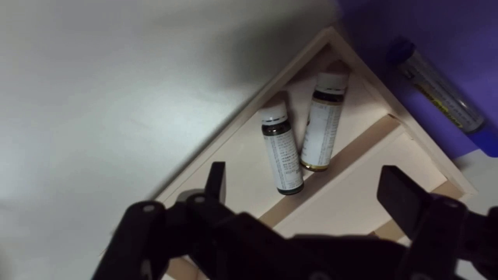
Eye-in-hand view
What would the white-labelled vial measure tip to tip, in centimetres? Return JSON.
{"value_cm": 7.3}
depth of the white-labelled vial
(in centimetres) Return JSON.
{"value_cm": 22.3}
Looking at the white-labelled vial, how wide is it, in centimetres? Return JSON.
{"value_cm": 2.3}
